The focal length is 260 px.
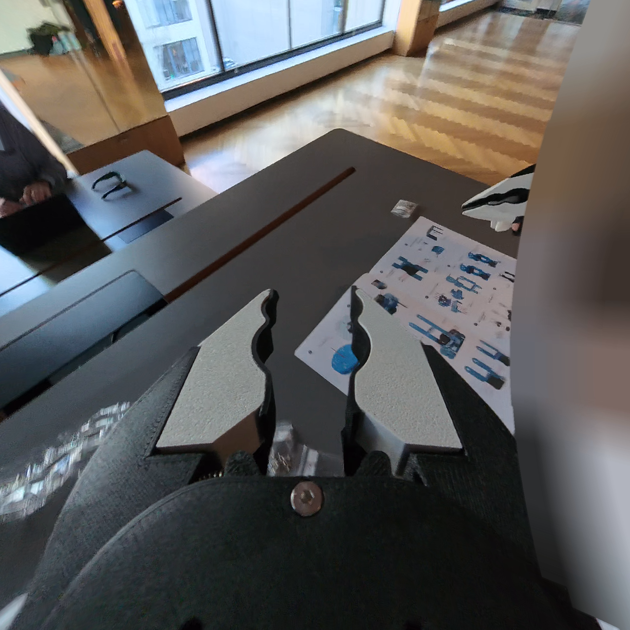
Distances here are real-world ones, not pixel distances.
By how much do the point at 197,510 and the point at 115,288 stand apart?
1.700 feet

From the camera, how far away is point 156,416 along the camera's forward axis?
0.07m

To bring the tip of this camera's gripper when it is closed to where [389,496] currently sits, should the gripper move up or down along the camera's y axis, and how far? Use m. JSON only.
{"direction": "down", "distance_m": 0.049}

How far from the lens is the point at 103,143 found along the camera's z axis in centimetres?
218.0

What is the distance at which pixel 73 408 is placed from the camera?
345 millimetres

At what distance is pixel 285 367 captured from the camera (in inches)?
14.94

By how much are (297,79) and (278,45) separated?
0.44 m

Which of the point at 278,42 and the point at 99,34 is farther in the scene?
the point at 278,42

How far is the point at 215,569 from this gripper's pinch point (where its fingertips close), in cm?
12.4

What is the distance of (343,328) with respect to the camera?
0.41 m

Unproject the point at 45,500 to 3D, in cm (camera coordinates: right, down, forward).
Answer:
(-29.3, 20.1, 28.7)

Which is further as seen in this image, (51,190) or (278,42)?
(278,42)

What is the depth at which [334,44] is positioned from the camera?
13.531ft

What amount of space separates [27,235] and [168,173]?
0.74 meters

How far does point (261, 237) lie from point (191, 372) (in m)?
0.50

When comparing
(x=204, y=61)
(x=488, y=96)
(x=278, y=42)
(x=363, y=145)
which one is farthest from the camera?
(x=488, y=96)

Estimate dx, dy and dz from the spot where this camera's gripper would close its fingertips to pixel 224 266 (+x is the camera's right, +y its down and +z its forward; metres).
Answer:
(-0.165, -0.074, 0.329)

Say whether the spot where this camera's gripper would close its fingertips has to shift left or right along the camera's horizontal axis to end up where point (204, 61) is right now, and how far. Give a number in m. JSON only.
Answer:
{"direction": "left", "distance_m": 1.264}

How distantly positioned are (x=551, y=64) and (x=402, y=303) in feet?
23.68

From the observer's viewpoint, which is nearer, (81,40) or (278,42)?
(81,40)

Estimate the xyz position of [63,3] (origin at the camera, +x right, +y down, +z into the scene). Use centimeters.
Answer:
(-159.7, -197.5, 167.6)

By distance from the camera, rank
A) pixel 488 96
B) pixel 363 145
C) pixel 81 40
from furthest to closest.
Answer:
pixel 488 96 > pixel 81 40 > pixel 363 145

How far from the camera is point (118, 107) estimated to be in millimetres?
2144

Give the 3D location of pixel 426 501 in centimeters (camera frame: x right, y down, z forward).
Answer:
(2.1, 3.5, 4.9)

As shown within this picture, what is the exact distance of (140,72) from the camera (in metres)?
2.13

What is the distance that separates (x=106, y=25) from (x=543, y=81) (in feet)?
19.32

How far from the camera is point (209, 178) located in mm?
2618
